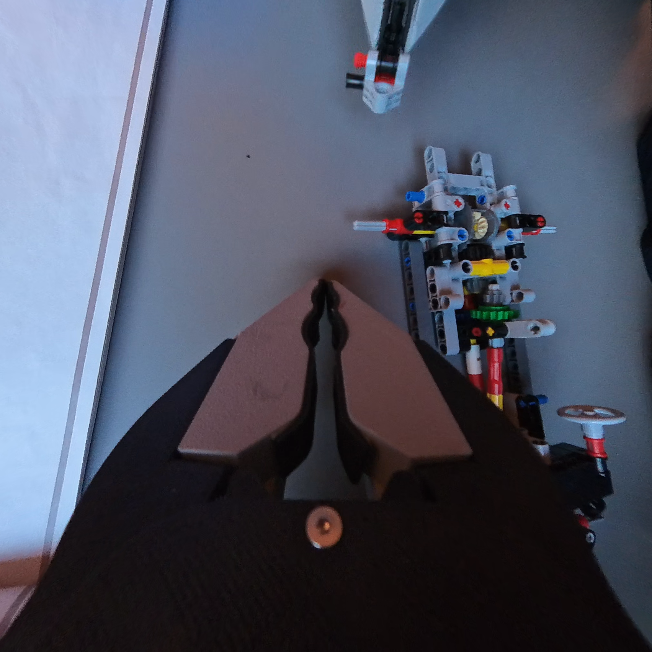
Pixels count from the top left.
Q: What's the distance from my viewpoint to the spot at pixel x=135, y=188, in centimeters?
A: 12.8 cm
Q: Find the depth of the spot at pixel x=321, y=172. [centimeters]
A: 15.7 cm
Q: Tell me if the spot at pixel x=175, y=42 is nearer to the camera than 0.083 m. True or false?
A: False
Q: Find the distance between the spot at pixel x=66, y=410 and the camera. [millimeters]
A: 117 mm
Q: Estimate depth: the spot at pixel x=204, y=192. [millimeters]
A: 139 mm
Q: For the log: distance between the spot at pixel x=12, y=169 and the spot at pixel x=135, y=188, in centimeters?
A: 4.0 cm
